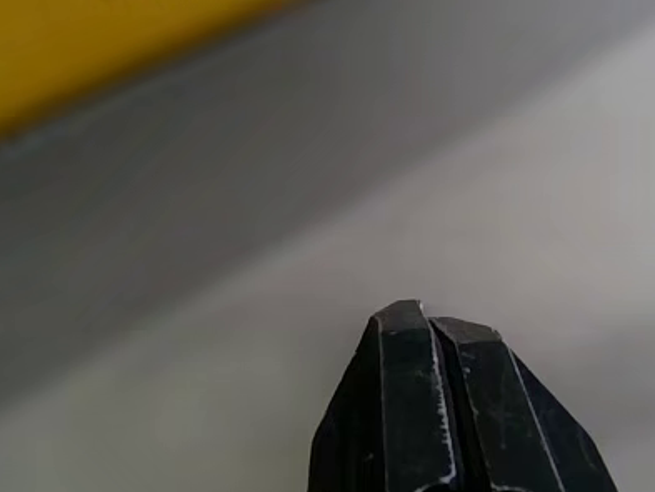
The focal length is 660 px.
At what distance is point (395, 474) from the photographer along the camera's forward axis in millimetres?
61

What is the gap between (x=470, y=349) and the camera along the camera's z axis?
0.262ft

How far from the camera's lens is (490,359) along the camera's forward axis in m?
0.077

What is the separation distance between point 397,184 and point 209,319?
4.5 cm

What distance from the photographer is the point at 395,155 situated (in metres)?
0.119

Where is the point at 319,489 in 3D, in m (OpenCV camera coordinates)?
(-0.001, 0.027, 0.070)

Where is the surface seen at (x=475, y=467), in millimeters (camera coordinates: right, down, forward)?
(15, 22, 63)

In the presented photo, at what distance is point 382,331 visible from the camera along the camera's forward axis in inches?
3.34

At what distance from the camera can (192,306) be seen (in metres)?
0.093

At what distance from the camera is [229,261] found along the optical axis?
0.094m

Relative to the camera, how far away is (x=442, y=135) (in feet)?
0.398

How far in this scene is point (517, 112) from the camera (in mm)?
124

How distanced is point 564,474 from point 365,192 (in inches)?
2.42

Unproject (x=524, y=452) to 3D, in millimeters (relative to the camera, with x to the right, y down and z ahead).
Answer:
(20, 21, 64)
